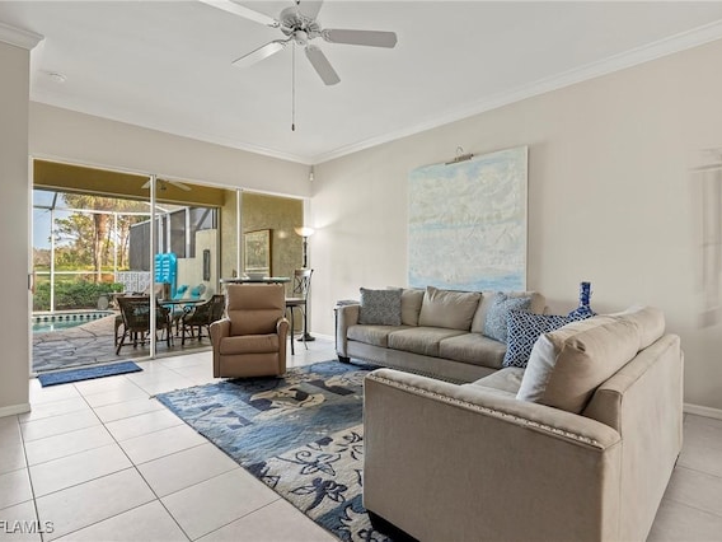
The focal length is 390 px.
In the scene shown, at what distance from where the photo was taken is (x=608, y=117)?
3.49m

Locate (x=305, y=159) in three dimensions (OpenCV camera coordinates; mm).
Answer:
(-917, -1864, 6613)

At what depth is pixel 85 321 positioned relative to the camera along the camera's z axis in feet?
16.3

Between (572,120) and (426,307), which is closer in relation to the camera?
(572,120)

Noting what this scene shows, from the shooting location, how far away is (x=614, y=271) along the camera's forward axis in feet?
11.3

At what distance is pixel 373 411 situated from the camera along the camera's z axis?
1691 mm

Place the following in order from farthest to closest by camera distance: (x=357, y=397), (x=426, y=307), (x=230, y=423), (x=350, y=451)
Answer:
(x=426, y=307)
(x=357, y=397)
(x=230, y=423)
(x=350, y=451)

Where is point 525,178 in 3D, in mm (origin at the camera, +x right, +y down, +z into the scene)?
(1706, -953, 4012)

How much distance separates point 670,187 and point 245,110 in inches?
171

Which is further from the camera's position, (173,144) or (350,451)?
(173,144)

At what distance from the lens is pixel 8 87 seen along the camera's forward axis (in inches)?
124

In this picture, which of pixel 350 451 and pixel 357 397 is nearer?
pixel 350 451

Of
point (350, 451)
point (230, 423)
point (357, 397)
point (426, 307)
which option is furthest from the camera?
point (426, 307)

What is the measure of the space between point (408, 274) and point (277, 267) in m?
2.40

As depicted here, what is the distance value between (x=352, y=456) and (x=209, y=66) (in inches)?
139

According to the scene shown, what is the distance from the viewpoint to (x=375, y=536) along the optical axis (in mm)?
1701

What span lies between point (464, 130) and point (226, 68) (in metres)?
2.63

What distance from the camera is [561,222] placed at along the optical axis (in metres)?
3.79

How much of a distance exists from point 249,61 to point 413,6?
124 cm

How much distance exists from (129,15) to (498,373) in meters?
3.68

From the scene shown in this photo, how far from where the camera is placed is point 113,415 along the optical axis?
10.3 ft

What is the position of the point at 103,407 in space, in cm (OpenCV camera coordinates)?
(-212, 113, 331)

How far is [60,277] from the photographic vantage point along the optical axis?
4.69 metres
